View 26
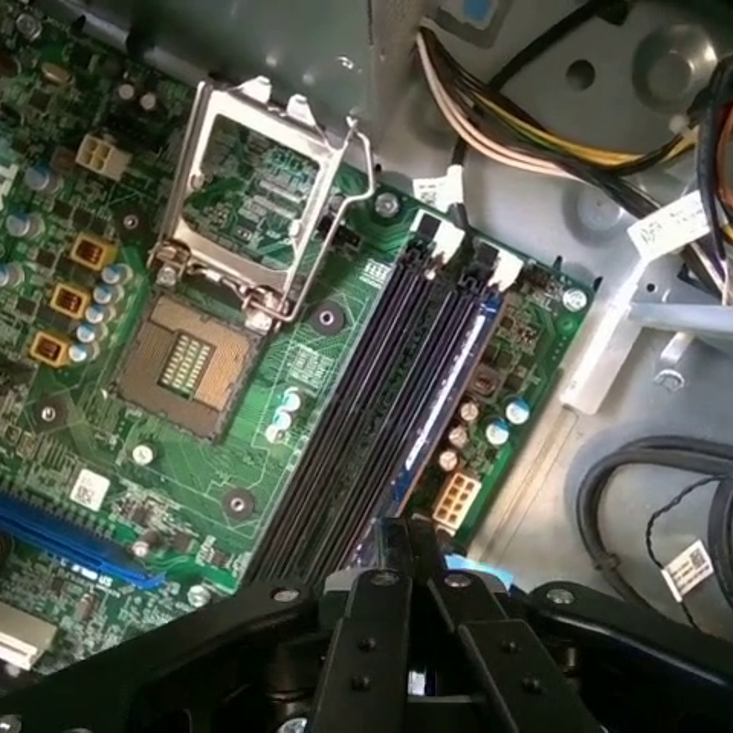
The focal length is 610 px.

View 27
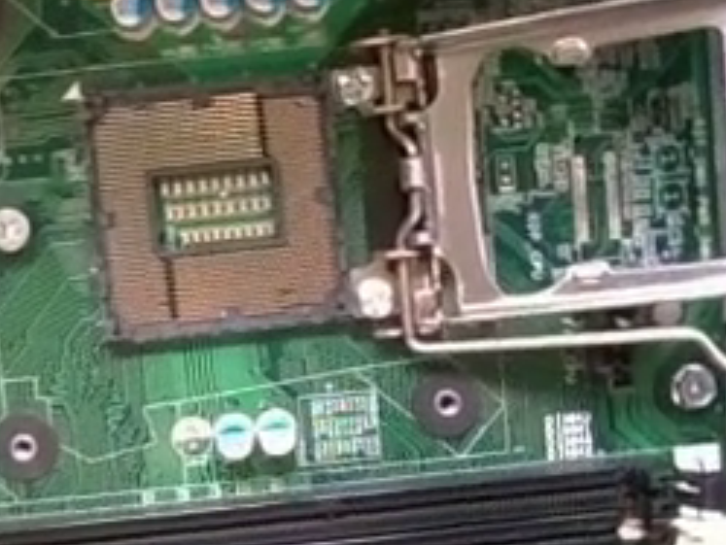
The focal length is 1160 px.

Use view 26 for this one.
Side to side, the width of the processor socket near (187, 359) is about 4 cm.
